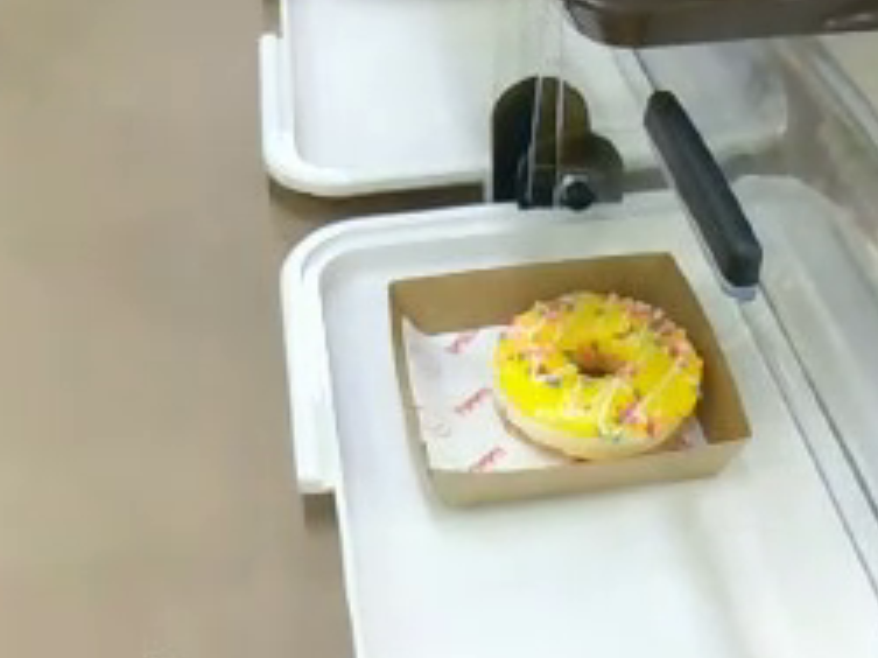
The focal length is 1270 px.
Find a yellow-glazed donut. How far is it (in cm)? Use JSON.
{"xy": [599, 376], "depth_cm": 56.7}
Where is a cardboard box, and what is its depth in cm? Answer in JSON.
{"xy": [498, 295], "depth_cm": 61.7}
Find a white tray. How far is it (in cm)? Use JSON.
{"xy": [383, 71], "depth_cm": 81.1}
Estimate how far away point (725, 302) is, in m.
0.62
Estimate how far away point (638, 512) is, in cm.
53.6
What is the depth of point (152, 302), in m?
0.66
